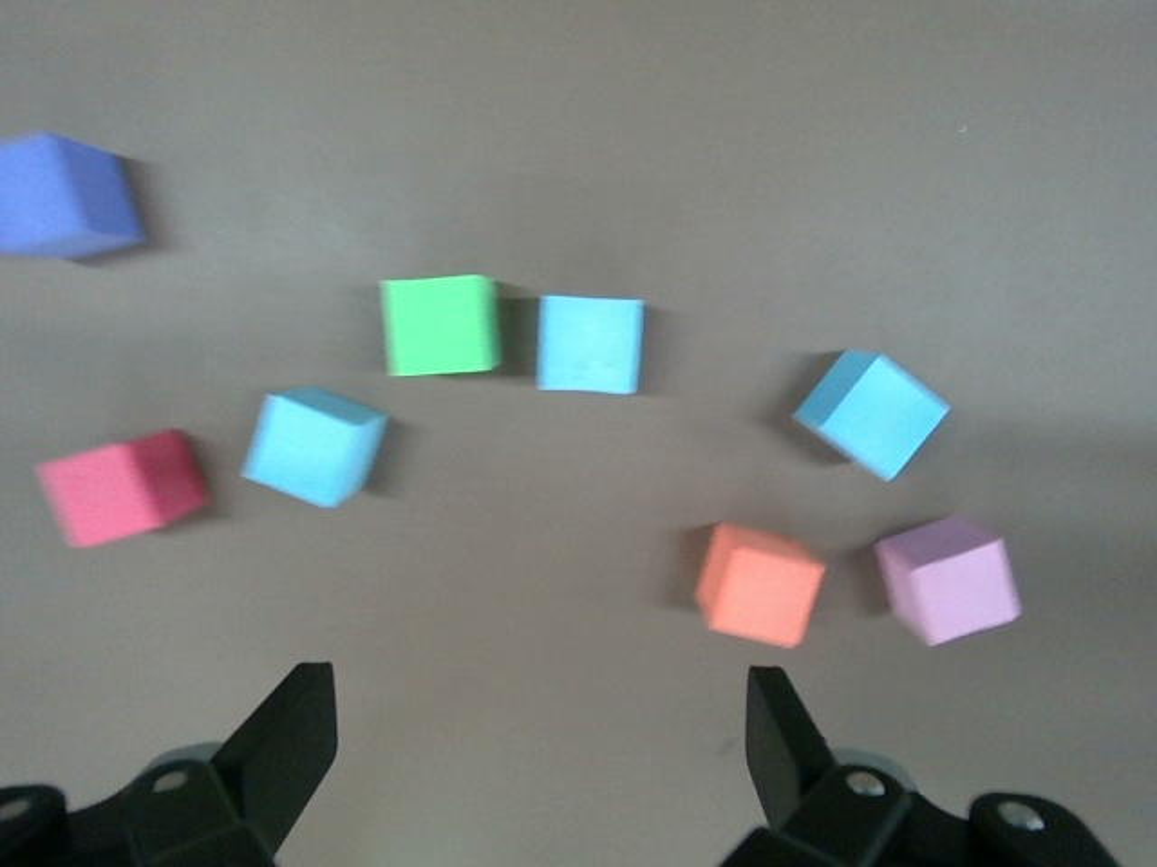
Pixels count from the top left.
Operator: If the light blue block seen at column 588, row 335 were pushed toward the left edge of the photo, would it get horizontally farther from the purple block seen at column 946, row 568?
Robot: Yes
Operator: If a sheet slid horizontally across the camera's lens and covered the green cube seen at column 440, row 316 before the orange block seen at column 761, row 578, which side did it come in from, left or right?
Robot: Left
Operator: Was the camera aimed too far left to have the purple block seen at column 946, row 568 centred?
Robot: Yes
Operator: Claim one: the orange block seen at column 761, row 578 sits left of the light blue cube seen at column 315, row 441. Claim two: the orange block seen at column 761, row 578 sits right of the light blue cube seen at column 315, row 441. Which claim is true, the first claim or the second claim?
Robot: The second claim
